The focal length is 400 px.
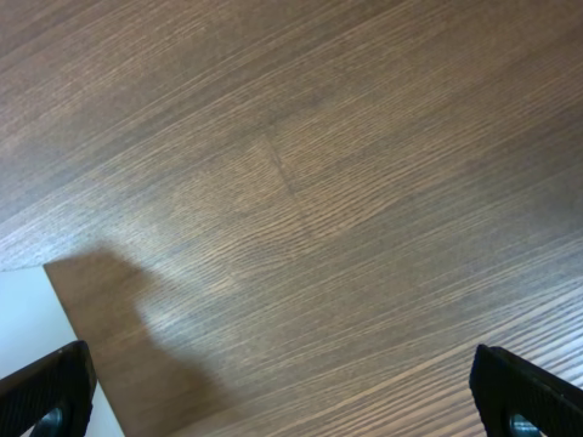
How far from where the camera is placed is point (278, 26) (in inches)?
12.81

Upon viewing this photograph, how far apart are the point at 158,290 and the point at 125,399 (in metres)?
0.100

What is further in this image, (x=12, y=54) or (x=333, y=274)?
(x=12, y=54)

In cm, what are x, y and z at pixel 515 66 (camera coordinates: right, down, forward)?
(17.4, -11.8, 30.2)

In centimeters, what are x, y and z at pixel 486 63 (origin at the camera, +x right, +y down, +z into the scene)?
(15.2, -12.1, 30.4)

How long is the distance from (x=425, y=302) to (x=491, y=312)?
0.163 feet

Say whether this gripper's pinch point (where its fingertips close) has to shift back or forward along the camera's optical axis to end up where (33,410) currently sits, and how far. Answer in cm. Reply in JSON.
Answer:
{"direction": "back", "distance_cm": 2.4}

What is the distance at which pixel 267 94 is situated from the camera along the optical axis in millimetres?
326

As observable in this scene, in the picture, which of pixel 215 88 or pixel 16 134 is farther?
pixel 16 134

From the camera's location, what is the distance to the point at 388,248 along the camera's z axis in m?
0.313

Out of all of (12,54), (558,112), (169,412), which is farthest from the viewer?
(12,54)

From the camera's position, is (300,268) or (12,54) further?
(12,54)

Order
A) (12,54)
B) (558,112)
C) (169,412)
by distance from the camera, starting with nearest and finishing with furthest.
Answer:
(558,112) < (169,412) < (12,54)

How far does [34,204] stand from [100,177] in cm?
6.8

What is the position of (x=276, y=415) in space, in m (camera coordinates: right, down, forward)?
(-0.012, 0.162, 0.323)

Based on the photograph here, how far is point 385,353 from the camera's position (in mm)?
312

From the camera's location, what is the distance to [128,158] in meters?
0.342

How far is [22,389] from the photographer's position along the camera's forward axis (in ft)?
0.223

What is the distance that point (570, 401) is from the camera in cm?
6.6

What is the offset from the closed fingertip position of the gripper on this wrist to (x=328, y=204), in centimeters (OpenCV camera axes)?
(3.0, -4.6, 22.4)

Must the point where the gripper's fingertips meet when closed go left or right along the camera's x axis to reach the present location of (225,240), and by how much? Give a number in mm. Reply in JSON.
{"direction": "left", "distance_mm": 55}

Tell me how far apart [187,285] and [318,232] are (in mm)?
120

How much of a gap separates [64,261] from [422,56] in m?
0.349

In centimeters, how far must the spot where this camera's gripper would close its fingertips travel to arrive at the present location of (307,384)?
24.7

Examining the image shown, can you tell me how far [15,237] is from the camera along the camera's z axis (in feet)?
1.164

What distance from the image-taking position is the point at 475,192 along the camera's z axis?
30.4 cm

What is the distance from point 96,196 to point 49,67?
126mm
